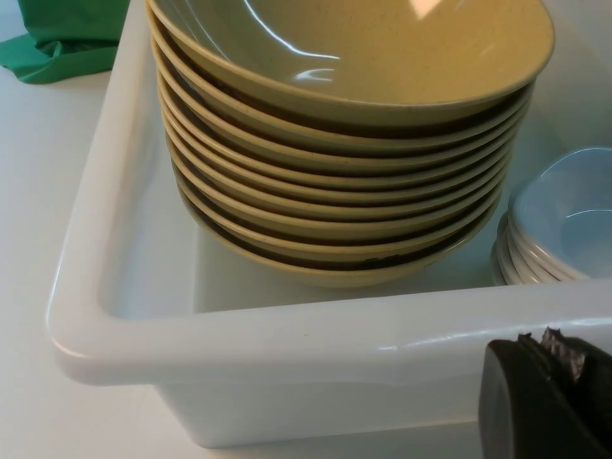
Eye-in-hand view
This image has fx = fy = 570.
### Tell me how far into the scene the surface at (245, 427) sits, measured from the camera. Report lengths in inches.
12.5in

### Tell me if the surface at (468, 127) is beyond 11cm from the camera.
Yep

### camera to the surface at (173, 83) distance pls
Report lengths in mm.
288mm

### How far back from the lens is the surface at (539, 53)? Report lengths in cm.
29.3cm

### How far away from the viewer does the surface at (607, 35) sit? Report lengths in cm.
45.8cm

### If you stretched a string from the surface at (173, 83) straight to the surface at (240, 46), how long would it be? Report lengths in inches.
2.7in

